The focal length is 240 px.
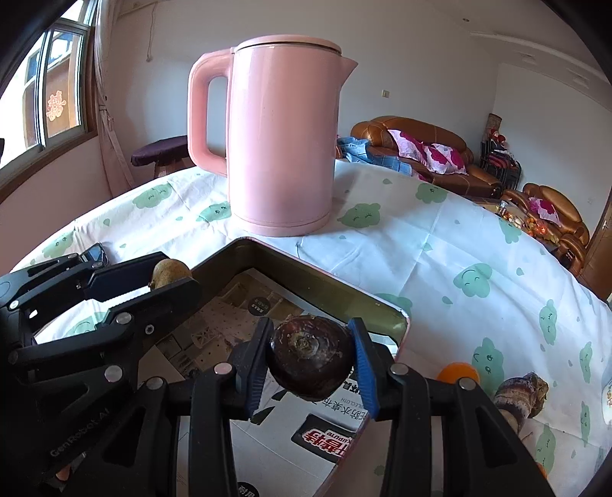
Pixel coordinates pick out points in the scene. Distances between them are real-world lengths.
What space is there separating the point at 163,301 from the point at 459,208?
347 millimetres

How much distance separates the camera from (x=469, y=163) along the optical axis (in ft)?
8.486

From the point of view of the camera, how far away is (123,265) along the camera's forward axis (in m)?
0.099

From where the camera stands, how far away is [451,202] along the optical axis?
11.08 inches

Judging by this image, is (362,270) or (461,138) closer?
(362,270)

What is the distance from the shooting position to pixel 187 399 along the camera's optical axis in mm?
63

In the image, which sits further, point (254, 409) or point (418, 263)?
point (418, 263)

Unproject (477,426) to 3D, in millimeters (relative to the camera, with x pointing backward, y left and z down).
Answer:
(-43, -50, 48)

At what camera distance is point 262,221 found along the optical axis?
0.266m

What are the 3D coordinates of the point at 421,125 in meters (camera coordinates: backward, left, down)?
(-2.273, -1.380, -1.687)

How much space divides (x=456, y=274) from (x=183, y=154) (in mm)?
1890

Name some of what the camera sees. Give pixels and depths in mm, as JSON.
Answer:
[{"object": "paper liner", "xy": [223, 313], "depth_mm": 182}, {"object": "dark round fruit", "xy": [310, 363], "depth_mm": 90}, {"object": "yellow-brown fruit", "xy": [170, 271], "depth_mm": 110}, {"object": "tray", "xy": [314, 279], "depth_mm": 181}]

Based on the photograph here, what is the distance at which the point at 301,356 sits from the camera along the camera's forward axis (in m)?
0.092

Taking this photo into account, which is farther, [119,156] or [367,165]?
[119,156]

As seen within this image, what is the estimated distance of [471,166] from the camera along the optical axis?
2525mm

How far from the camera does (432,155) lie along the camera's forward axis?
6.807ft

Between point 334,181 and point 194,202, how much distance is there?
0.717ft

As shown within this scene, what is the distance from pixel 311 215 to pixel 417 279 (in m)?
0.142
